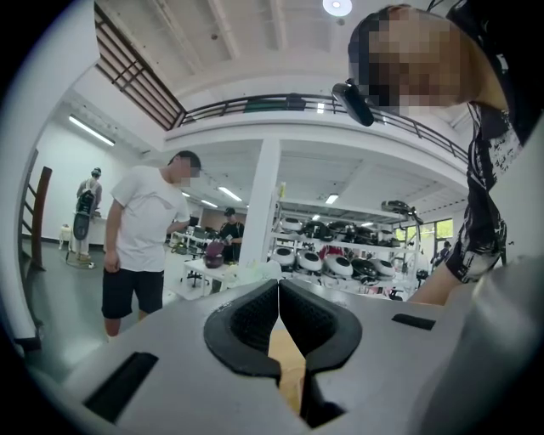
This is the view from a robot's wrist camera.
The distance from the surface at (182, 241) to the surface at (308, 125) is 20.8 feet.
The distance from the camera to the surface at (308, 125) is 4.9 feet.
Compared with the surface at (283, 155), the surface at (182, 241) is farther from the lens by 9.1 feet.
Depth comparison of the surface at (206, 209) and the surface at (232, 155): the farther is the surface at (206, 209).
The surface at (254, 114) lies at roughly 5.2 feet from the camera.
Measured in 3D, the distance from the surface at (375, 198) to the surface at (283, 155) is 9.5 feet.
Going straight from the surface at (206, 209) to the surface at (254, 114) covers 19.1 feet.
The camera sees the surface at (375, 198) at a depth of 10.2 feet.
